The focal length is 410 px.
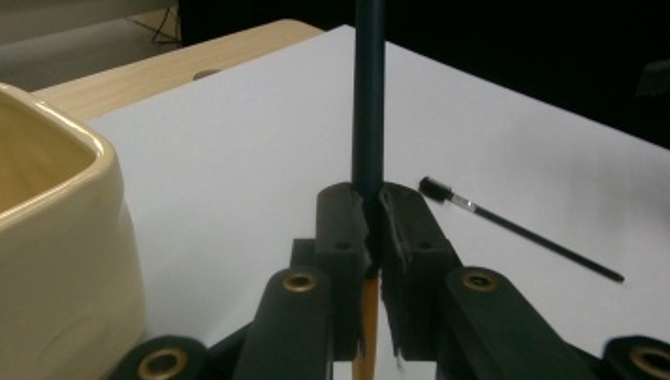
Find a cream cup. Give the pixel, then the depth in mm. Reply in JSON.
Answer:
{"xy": [14, 239], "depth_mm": 110}

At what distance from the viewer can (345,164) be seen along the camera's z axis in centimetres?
34.8

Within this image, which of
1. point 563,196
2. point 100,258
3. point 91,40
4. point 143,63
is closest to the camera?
point 100,258

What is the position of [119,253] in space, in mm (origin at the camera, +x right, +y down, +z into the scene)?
(-81, 24, 152)

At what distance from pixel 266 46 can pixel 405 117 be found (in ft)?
0.791

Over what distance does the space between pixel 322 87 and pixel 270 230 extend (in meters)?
0.227

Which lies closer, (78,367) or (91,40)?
(78,367)

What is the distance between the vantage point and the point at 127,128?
0.328 meters

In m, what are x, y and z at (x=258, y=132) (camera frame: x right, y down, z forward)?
(-0.067, -0.051, 0.360)

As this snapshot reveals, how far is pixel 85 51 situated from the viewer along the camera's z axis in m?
1.645

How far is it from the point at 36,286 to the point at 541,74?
3.379ft

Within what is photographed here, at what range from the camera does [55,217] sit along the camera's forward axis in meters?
0.119

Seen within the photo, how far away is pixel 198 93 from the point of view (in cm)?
39.3

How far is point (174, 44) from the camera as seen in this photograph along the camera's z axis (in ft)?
6.054

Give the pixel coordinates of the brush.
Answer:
(367, 79)

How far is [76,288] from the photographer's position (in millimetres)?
139

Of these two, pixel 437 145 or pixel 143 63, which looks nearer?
pixel 437 145

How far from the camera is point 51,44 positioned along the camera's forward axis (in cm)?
159.6

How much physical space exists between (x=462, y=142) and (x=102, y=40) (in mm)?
1828
